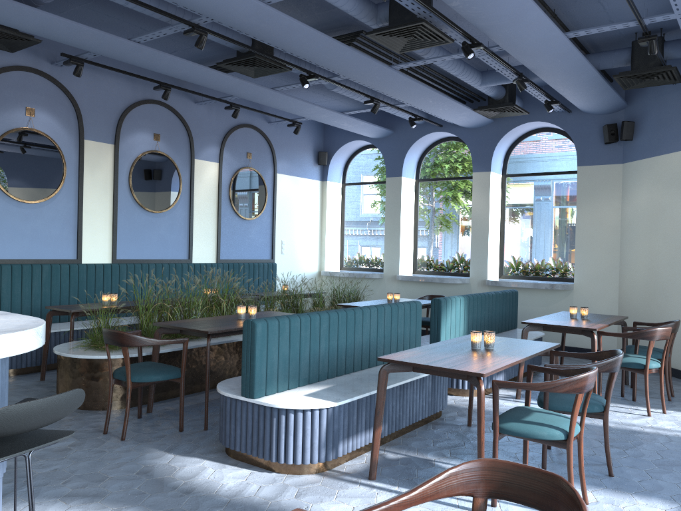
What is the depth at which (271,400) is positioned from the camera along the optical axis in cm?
372

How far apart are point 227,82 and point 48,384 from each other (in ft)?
13.0

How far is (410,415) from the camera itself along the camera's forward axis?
4.53 meters

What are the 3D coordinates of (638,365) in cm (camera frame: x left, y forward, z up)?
(-268, 530, -99)

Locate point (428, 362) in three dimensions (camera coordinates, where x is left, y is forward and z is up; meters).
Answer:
(-0.52, 3.49, -0.64)

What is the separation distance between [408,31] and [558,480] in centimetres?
459

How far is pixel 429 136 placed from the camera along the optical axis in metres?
9.94

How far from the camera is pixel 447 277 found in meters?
9.37

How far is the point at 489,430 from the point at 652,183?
4542mm

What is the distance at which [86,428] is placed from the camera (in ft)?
14.7

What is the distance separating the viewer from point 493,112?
333 inches

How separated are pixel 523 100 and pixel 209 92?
473 centimetres

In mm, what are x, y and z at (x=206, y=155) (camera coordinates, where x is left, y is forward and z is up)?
(2008, 8839, 1500)

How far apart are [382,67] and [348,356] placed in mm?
3533

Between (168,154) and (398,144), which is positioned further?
(398,144)

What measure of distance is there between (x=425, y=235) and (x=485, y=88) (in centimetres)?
322

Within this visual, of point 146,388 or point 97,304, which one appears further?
point 97,304

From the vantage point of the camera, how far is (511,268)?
9489 mm

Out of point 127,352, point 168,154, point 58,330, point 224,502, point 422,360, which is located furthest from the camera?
point 168,154

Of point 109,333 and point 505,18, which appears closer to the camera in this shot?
point 109,333

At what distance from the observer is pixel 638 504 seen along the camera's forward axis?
3373mm

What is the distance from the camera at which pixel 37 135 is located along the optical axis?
6.79 meters

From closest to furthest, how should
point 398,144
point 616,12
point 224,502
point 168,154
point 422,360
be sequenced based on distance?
1. point 224,502
2. point 422,360
3. point 616,12
4. point 168,154
5. point 398,144
